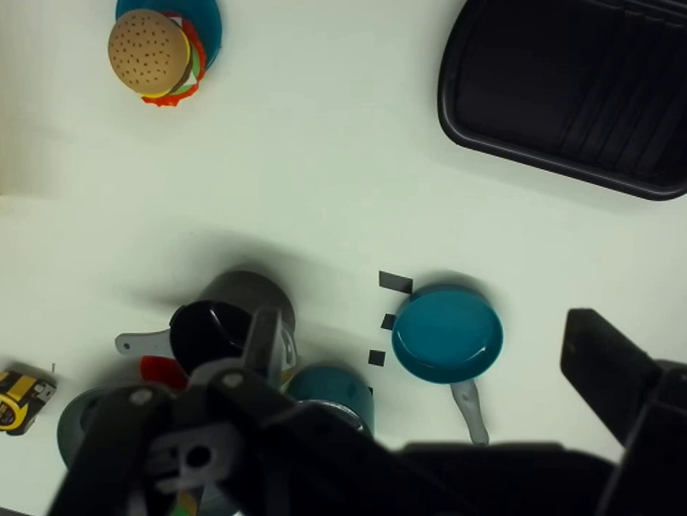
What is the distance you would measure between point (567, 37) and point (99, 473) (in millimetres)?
495

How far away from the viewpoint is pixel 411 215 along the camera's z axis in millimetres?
535

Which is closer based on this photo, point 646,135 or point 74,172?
point 646,135

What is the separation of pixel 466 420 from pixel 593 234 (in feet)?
0.796

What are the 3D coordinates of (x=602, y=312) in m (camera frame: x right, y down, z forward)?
(0.270, 0.057, 0.564)

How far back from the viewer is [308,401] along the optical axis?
0.546 m

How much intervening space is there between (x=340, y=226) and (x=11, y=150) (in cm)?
35.5

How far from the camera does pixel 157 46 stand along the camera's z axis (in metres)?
0.400

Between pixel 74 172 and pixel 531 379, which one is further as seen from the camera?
pixel 531 379

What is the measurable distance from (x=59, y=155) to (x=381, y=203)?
33.9cm

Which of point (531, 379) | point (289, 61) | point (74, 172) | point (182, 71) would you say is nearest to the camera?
point (182, 71)

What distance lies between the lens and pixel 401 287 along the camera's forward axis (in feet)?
1.862

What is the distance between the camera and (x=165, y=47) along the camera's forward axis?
1.316 feet

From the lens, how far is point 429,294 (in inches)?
21.54

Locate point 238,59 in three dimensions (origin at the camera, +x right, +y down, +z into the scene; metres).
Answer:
(-0.098, -0.184, 0.485)

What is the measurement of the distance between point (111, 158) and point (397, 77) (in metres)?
0.299

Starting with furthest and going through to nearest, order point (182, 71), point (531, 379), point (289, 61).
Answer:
point (531, 379), point (289, 61), point (182, 71)

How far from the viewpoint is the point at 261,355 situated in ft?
0.416

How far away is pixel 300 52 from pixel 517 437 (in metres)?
0.497

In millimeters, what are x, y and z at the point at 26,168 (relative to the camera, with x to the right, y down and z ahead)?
(-339, -95, 544)

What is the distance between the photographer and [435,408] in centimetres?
62.9

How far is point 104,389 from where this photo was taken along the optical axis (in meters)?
0.625
